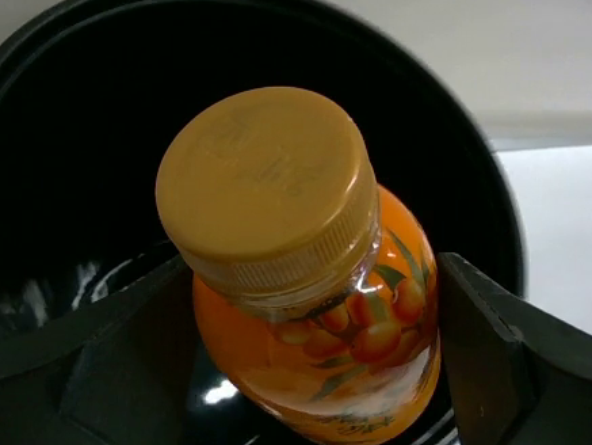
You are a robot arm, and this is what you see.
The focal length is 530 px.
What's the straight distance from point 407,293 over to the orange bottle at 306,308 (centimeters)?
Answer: The distance is about 2.6 centimeters.
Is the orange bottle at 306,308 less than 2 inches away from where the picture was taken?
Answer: Nope
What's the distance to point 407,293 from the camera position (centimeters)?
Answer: It's about 11.8 centimeters away.
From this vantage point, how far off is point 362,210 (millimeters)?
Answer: 93 millimeters, roughly.
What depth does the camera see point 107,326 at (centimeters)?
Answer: Close to 9.4 centimeters.
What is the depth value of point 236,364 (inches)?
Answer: Depth: 4.7 inches.
